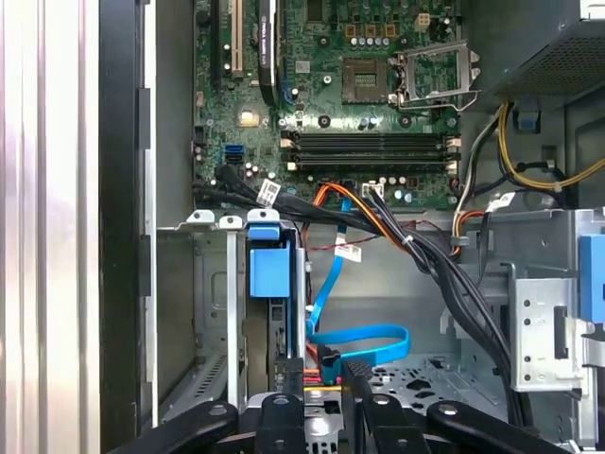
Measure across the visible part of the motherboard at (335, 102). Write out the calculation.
Real size ≈ 23.9 cm
Opposite edges: (195, 100), (459, 105)
Apparent size = √((459 − 195)² + (105 − 100)²) = 264 px
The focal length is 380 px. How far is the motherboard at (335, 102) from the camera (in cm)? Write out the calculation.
Distance from the camera = focal length × real size ÷ apparent size = 380 × 23.9 ÷ 264 = 34.4 cm
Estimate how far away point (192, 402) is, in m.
0.24
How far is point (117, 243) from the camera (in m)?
0.19
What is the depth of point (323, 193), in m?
0.31
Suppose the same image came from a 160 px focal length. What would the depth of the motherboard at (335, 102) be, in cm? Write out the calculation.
Distance from the camera = focal length × real size ÷ apparent size = 160 × 23.9 ÷ 264 = 14.5 cm
